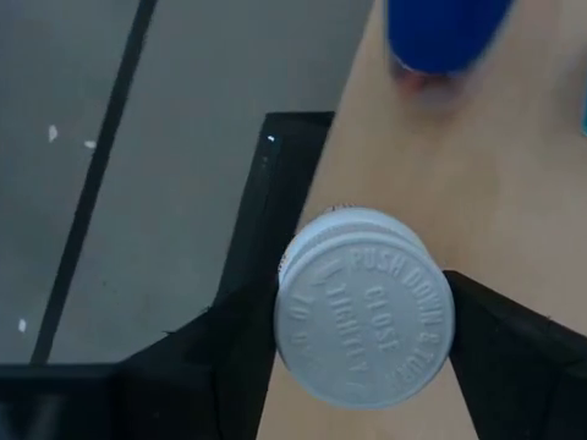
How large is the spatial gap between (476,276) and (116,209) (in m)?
1.395

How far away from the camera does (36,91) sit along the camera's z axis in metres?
1.491

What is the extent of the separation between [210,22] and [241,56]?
16.0 centimetres

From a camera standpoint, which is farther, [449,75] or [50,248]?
[50,248]

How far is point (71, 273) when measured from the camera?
56.68 inches

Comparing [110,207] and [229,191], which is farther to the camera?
[110,207]

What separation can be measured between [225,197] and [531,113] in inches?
45.54

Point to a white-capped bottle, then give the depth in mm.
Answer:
(362,324), 92 mm

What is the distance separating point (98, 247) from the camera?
1.411 metres

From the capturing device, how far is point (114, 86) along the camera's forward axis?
1400mm

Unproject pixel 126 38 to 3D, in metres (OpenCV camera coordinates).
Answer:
(-0.559, -0.613, 1.386)

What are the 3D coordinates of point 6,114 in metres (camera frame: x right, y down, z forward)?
(-1.036, -0.384, 1.526)

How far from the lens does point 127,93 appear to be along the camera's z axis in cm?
138.4

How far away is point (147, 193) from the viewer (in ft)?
4.456

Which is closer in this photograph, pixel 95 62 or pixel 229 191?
pixel 229 191

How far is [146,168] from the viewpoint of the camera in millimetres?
1360

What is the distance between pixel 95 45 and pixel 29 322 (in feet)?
3.288

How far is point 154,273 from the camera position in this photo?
134.7cm
